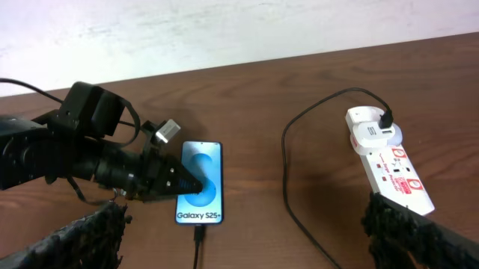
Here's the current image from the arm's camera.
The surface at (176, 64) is 3.4 cm above the table.
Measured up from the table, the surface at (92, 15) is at 18.8 cm.
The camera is 39.0 cm above the table.
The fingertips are 29.5 cm off the table.
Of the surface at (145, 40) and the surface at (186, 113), the surface at (145, 40) is higher.
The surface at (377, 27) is 4.3 cm above the table.
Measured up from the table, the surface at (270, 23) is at 9.7 cm.
